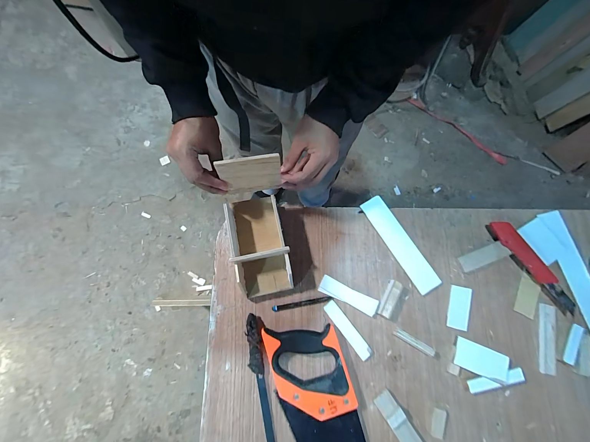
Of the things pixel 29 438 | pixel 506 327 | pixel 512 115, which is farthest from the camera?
pixel 512 115

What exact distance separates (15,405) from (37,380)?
12.8 cm

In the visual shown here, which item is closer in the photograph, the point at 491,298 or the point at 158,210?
the point at 491,298

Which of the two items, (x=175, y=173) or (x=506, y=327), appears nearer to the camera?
(x=506, y=327)

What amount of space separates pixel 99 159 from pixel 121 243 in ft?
1.51

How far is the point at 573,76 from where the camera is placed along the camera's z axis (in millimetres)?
1264

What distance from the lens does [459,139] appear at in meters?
1.39

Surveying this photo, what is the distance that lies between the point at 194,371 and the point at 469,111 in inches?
73.84

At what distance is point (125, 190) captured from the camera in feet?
4.23

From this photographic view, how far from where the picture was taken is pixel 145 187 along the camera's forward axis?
1282 millimetres

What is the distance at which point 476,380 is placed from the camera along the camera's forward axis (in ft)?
1.33

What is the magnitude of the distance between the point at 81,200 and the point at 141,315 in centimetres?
64.5

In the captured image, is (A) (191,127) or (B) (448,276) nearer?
(A) (191,127)

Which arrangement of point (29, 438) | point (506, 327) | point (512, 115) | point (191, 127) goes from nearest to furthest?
point (191, 127), point (506, 327), point (29, 438), point (512, 115)

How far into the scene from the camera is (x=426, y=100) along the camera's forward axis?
138.8 cm

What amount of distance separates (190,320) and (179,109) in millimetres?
1022

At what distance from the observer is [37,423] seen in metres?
1.08

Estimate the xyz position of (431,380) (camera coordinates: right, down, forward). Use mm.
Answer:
(220, 257, 417)

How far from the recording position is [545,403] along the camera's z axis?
40.7 cm

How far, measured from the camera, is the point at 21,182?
132.2 centimetres

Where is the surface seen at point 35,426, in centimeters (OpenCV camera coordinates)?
(-107.6, 85.0, 107.6)

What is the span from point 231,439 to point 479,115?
5.705 feet

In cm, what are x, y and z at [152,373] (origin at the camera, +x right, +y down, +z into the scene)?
(-61.1, 65.4, 111.6)
